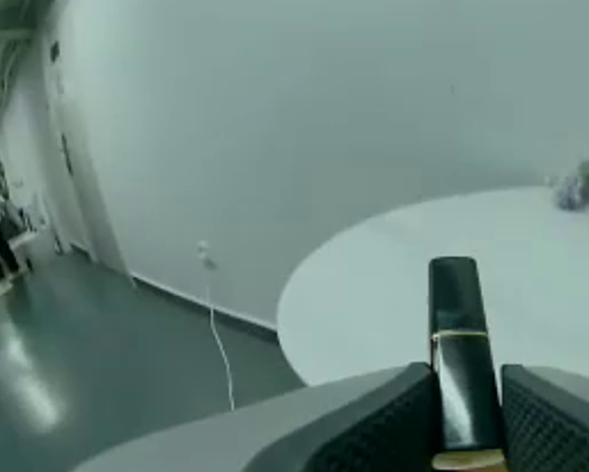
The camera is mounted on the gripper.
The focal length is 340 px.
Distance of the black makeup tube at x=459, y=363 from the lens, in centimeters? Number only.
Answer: 10.3
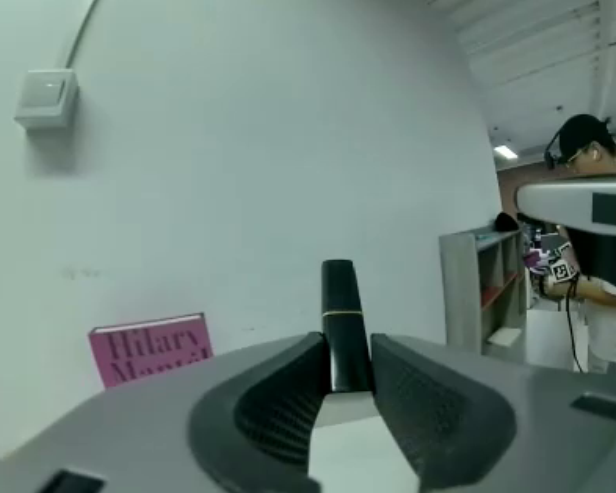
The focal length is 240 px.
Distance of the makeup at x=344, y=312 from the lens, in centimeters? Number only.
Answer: 12.3
